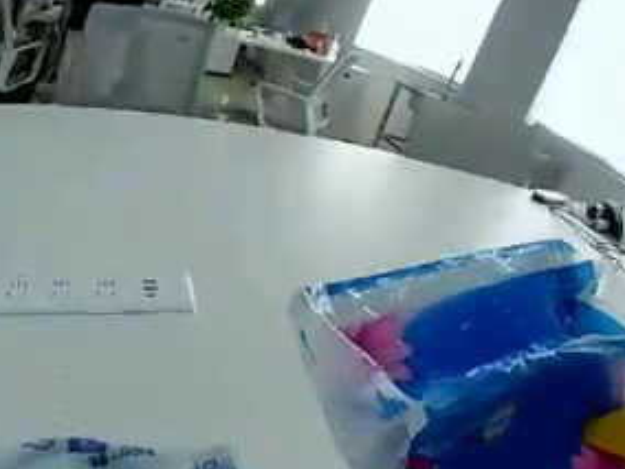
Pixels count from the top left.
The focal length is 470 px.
How far from the camera would you say the white table seen at (60, 225) is? Roughly is fine. Reply in plain English.
Answer: Somewhere near 0.45 m.
Less than 4.4 m from the camera: is that where pixel (579, 67) is? Write 1 for yes and 0 for no.
Answer: 1
How far back from the lens is pixel (1, 459)? Roughly is fine. Reply in plain English.
Answer: That's 0.21 m.
What distance separates pixel (161, 397) from the camera? Roughly is fine. Reply in plain English.
Answer: Approximately 0.30 m.
Depth of pixel (119, 27) from the viewer? Roughly is fine. Reply in plain English.
Answer: Roughly 1.32 m.
Camera distance of pixel (414, 428)? Roughly is fine. Reply in plain English.
Answer: About 0.11 m from the camera.
From the camera's viewpoint, is pixel (542, 5) closer in than pixel (478, 89)? Write 1 for yes and 0 for no.
Answer: 1
